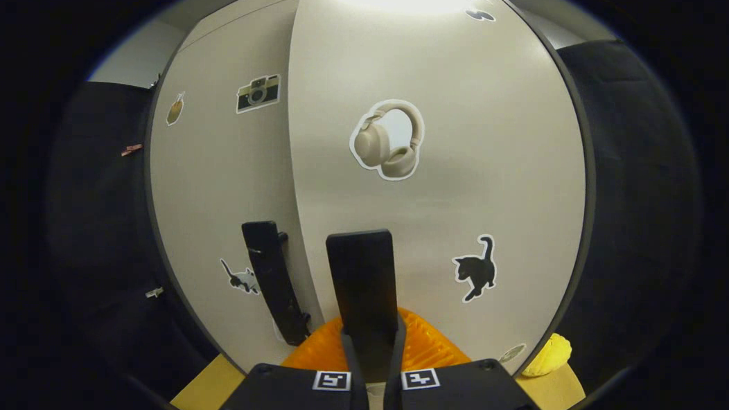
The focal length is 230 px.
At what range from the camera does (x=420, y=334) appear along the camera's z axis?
92mm

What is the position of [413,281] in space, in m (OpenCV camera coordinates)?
(0.031, 0.055, 0.131)

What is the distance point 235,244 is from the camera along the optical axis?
0.224 metres

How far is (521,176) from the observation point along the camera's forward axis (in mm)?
115

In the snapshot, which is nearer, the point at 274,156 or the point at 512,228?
the point at 512,228

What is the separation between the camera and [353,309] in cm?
9.9

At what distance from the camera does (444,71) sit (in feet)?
0.350

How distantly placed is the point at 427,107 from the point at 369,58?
0.052 meters

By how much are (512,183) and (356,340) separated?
140 mm

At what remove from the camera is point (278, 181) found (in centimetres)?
21.0

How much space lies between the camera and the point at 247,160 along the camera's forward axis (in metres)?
0.208

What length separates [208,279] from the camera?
0.237m

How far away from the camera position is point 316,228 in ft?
0.415

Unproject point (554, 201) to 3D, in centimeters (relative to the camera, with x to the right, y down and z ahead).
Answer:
(13.5, -0.5, 11.5)

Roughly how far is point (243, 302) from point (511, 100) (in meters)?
0.368

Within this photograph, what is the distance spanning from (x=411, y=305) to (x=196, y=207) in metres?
0.270

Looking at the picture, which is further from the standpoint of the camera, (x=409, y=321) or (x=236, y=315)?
(x=236, y=315)

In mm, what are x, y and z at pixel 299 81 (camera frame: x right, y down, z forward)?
(-40, -86, 112)

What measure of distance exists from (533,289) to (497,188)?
0.342 feet

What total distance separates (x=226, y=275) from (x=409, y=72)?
1.011ft

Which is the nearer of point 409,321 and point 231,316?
point 409,321
